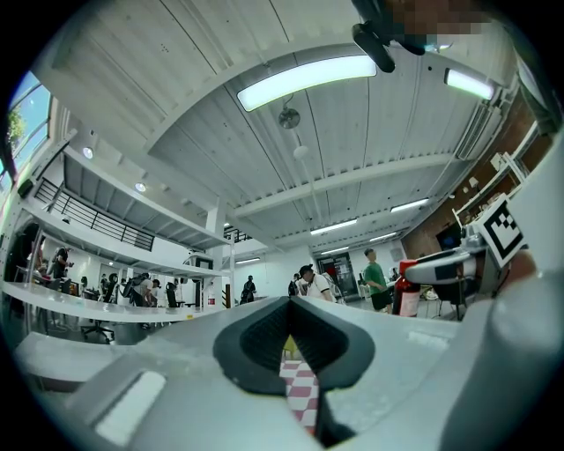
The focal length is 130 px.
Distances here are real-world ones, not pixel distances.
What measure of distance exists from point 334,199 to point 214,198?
2448 millimetres

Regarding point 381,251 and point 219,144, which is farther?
point 381,251

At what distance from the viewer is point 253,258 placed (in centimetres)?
509.5

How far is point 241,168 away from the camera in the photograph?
1856mm

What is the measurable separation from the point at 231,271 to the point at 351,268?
4.52 metres

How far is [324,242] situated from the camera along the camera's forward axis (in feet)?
16.17

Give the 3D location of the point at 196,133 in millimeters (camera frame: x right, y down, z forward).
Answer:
(-1070, -1145, 1232)

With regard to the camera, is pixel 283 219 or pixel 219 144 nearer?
pixel 219 144

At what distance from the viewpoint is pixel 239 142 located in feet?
4.82

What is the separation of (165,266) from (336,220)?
12.590 feet

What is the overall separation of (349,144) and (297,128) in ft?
2.68

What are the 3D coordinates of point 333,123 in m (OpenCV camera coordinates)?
(0.609, -1.301, 1.354)

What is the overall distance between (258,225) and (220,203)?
52.77 inches

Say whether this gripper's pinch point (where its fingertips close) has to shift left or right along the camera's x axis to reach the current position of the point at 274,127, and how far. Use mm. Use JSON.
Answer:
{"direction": "left", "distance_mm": 128}

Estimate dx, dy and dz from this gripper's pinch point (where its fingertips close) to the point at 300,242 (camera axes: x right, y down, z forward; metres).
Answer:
(0.580, 0.483, 4.628)

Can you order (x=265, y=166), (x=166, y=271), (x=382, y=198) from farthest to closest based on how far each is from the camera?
(x=382, y=198), (x=265, y=166), (x=166, y=271)

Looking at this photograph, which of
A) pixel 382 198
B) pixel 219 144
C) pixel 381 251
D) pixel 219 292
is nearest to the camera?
pixel 219 144

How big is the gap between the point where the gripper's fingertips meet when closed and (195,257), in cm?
159.8

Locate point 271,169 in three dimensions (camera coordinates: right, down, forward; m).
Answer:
(-0.197, -0.906, 1.957)

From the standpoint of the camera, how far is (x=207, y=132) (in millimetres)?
1264

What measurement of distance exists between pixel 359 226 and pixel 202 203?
4512 millimetres

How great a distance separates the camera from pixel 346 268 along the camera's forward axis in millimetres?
4645

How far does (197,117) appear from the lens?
1.07m

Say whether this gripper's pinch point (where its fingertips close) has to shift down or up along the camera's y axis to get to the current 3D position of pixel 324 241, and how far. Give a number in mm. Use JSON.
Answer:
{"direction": "down", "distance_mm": 472}

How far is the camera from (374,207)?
10.737 ft

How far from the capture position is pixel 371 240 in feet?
14.79
